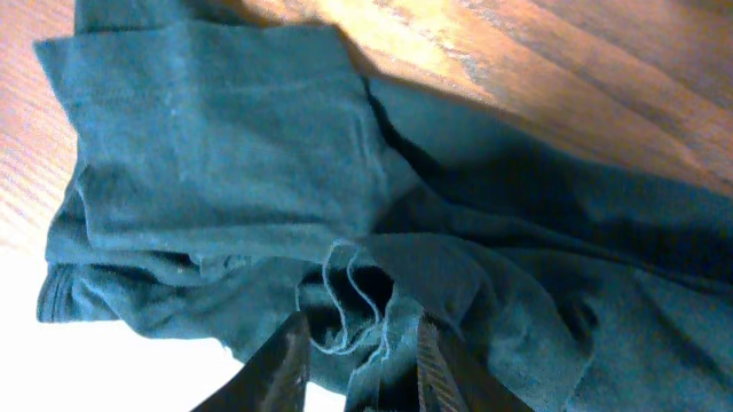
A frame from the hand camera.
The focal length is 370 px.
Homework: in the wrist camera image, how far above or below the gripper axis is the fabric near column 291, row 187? 1.9 cm up
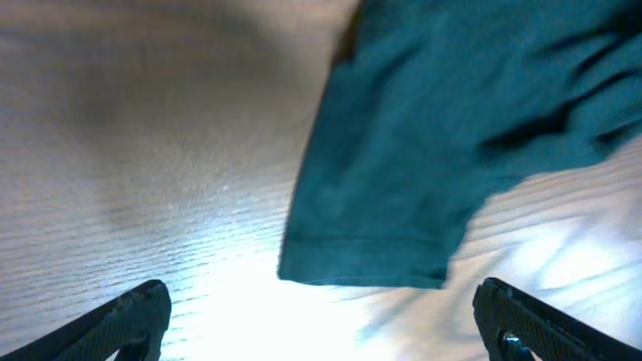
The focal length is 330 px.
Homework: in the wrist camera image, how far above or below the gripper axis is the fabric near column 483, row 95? 2.1 cm up
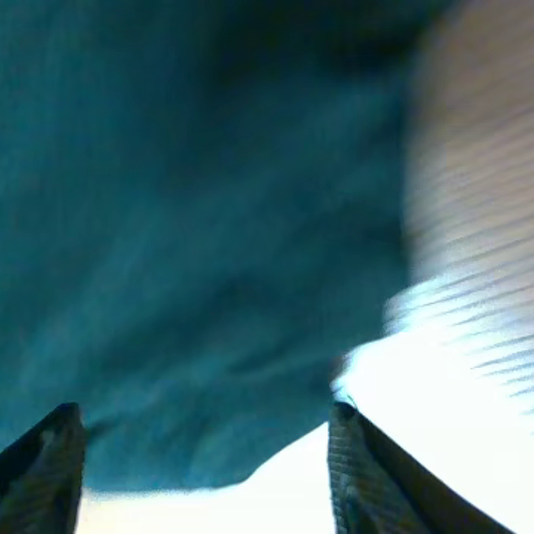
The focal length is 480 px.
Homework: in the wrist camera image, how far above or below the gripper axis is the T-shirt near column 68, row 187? 2.6 cm up
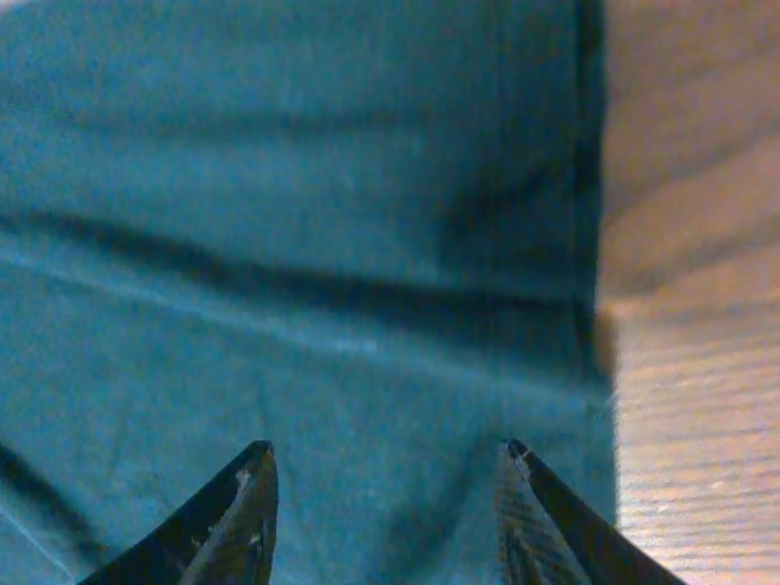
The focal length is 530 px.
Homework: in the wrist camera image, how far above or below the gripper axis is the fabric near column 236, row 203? 2.6 cm up
